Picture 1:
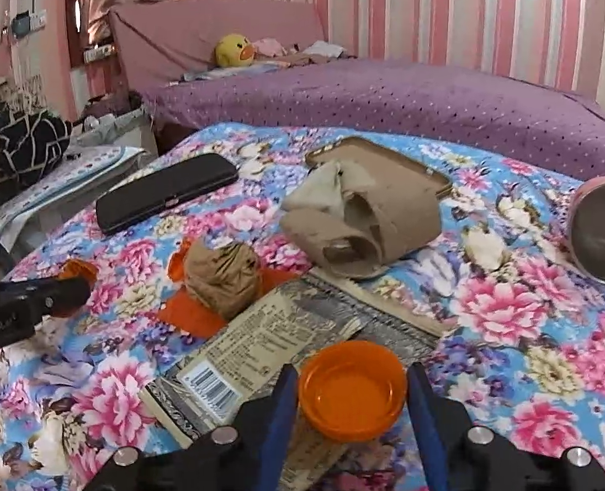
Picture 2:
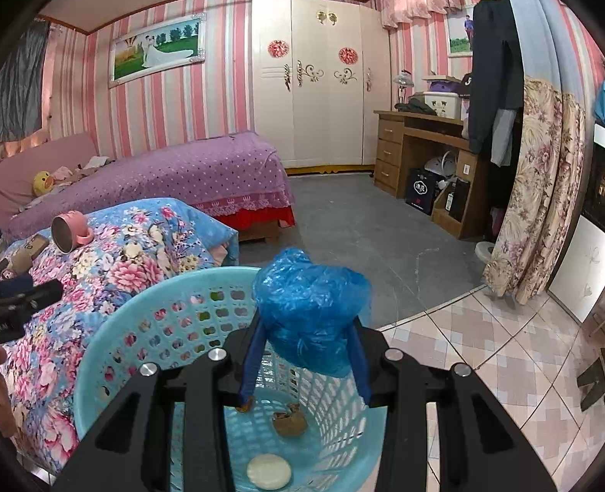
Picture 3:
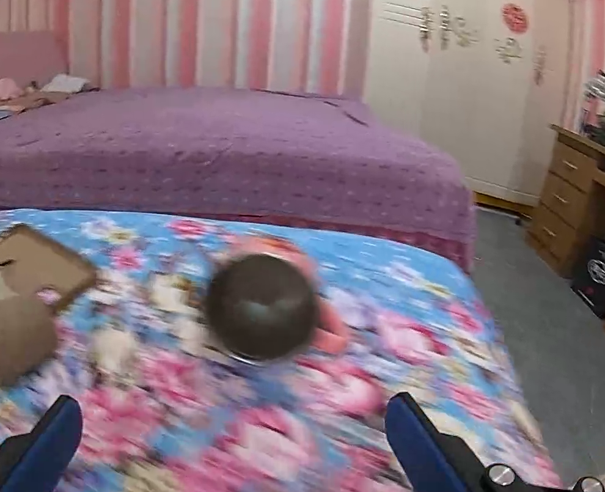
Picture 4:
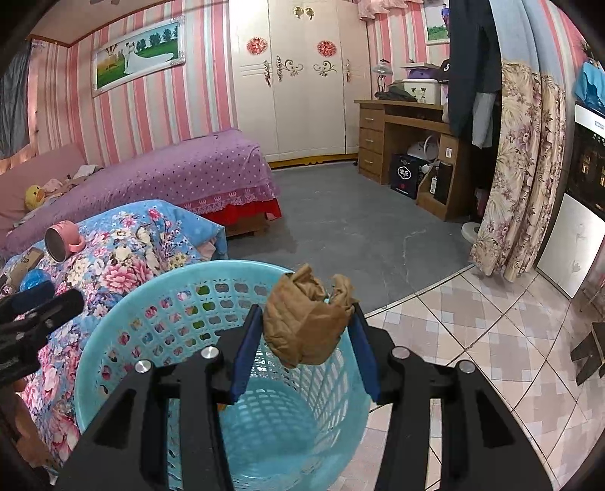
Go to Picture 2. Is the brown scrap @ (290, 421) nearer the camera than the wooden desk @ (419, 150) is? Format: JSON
{"value": true}

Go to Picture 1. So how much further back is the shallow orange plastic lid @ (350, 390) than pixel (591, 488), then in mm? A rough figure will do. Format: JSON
{"value_mm": 79}

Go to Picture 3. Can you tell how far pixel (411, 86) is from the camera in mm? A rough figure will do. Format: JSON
{"value_mm": 2125}

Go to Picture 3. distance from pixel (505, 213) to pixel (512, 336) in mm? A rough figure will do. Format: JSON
{"value_mm": 1612}

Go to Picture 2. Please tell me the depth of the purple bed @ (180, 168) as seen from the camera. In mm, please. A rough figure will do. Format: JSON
{"value_mm": 924}

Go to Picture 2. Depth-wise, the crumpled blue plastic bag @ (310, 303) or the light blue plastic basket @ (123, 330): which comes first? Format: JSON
{"value": "crumpled blue plastic bag"}

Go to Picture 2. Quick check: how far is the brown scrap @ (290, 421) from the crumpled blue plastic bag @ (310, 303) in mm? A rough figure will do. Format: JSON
{"value_mm": 270}

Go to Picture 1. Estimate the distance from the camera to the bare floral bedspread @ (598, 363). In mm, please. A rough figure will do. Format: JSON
{"value_mm": 126}

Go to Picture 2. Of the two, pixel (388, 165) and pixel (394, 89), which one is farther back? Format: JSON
{"value": "pixel (394, 89)"}

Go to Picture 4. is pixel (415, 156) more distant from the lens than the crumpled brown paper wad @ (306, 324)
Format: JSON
{"value": true}

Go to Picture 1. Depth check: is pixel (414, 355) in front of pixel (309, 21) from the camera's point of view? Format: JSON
{"value": true}

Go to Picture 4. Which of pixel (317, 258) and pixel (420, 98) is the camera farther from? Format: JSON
{"value": "pixel (420, 98)"}

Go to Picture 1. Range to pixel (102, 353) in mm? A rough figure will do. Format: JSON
{"value_mm": 174}

